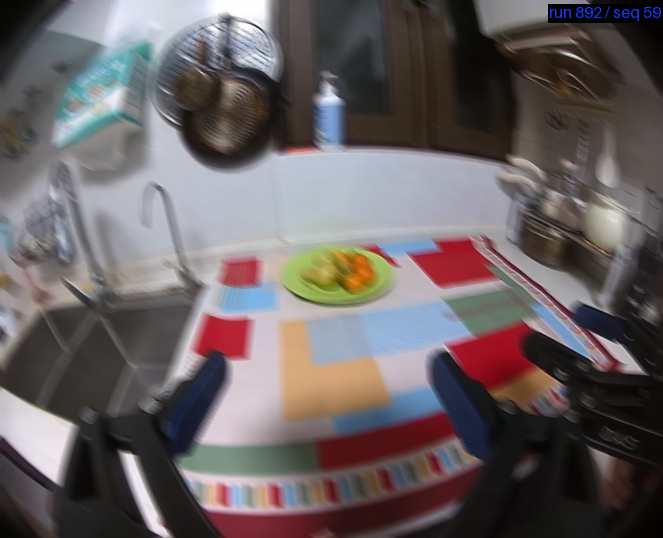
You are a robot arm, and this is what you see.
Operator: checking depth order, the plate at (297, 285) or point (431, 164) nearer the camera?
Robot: plate at (297, 285)
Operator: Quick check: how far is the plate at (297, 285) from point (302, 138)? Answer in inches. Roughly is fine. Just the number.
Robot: 14
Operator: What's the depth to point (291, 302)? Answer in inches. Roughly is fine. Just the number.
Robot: 18
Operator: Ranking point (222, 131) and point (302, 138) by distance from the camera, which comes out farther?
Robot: point (302, 138)
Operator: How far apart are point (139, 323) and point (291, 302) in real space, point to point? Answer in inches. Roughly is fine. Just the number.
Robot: 15
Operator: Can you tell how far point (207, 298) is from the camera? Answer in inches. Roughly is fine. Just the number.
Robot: 18
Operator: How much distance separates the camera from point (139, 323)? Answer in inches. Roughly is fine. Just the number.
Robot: 19
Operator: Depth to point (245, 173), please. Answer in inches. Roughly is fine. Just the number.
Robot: 20
